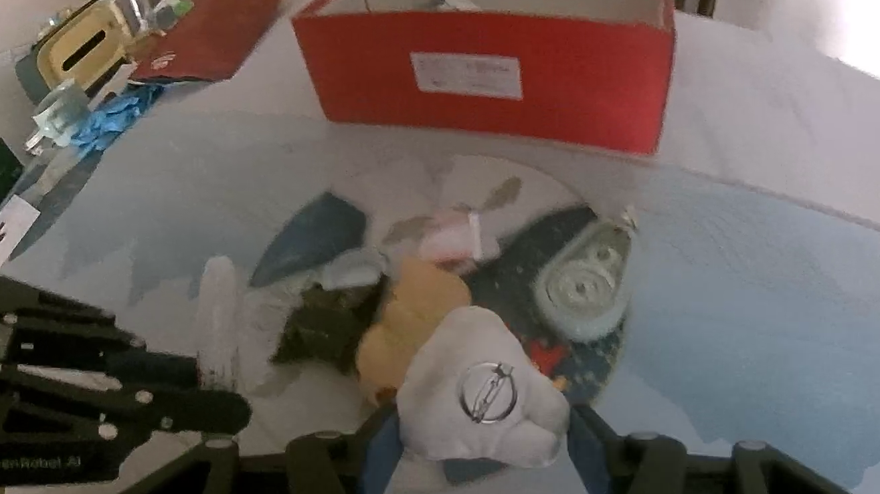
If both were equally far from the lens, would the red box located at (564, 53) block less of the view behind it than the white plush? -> No
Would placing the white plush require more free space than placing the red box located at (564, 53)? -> No
